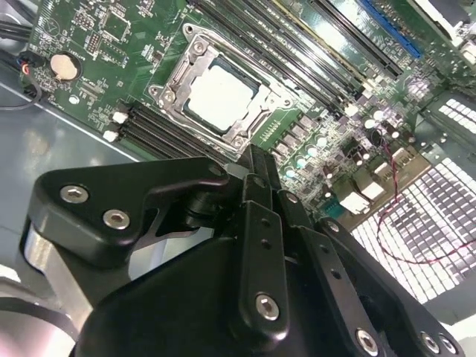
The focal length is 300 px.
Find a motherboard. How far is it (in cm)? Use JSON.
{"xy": [326, 83], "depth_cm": 23.5}
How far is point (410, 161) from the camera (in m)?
0.255
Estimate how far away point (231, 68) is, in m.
0.227
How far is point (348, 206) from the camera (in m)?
0.269
